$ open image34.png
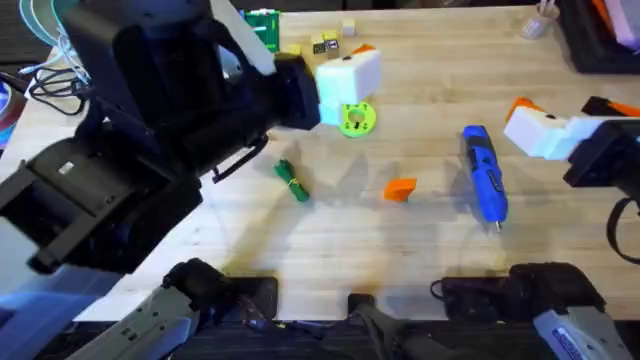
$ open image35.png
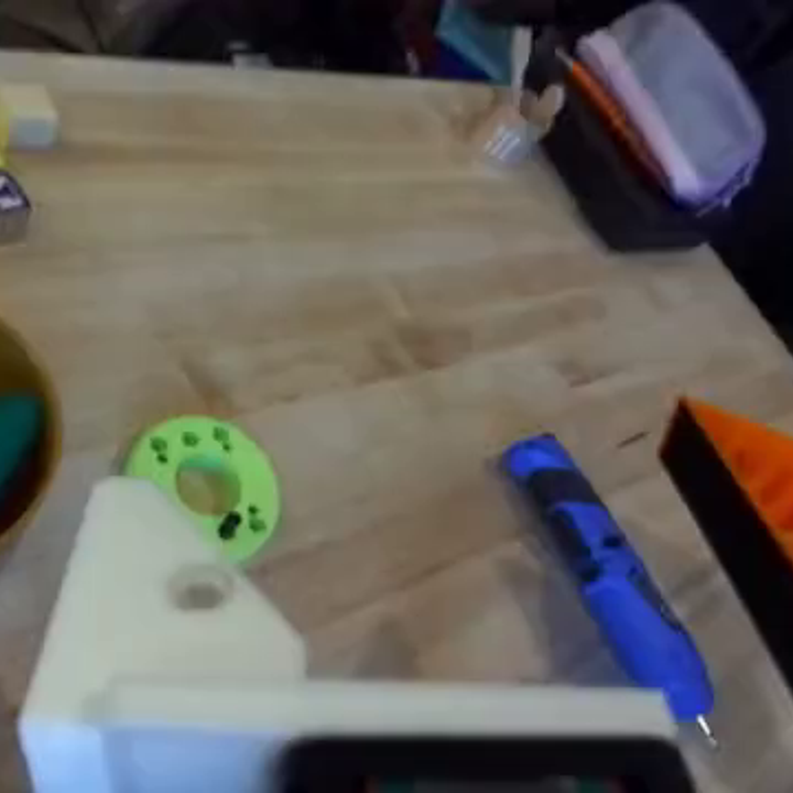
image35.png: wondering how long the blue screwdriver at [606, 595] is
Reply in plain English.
Around 23.5 centimetres, longest side.
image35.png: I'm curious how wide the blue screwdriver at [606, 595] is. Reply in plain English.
Looks like 4.5 centimetres.
